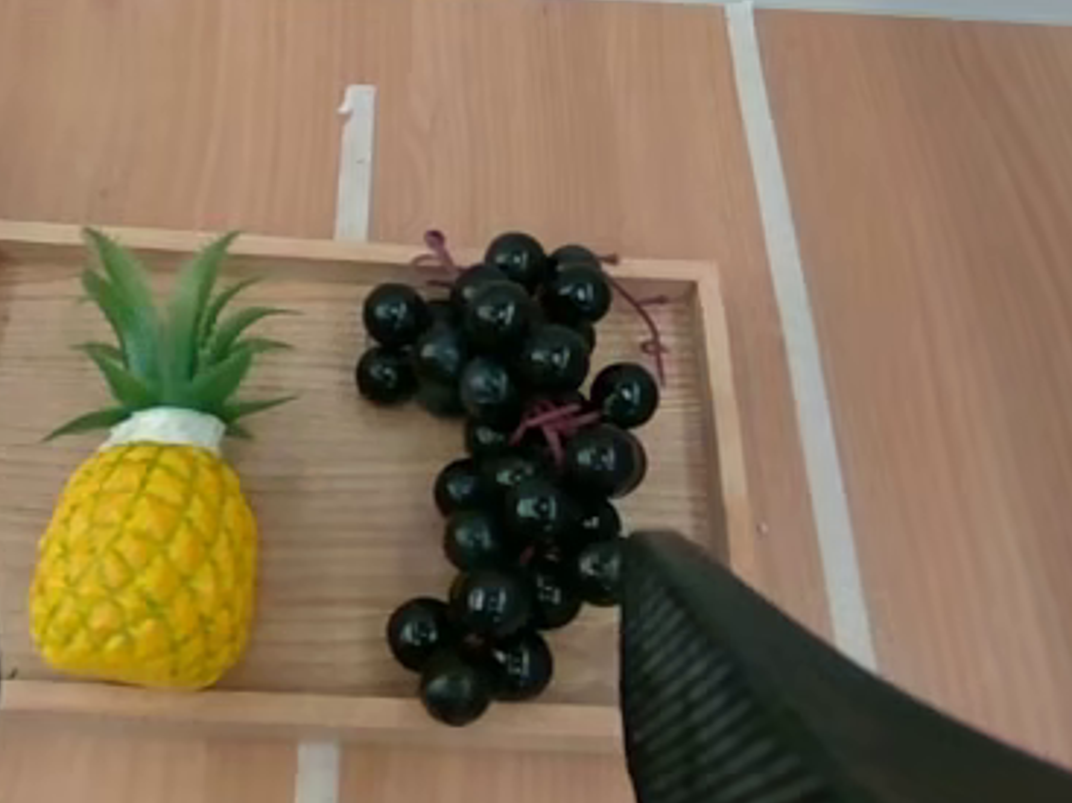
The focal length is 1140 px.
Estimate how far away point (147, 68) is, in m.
0.460
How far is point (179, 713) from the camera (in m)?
0.307
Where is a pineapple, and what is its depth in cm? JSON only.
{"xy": [144, 579], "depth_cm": 28.5}
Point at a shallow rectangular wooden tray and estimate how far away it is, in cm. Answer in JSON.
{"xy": [340, 471], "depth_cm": 36.4}
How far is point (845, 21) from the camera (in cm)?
49.6
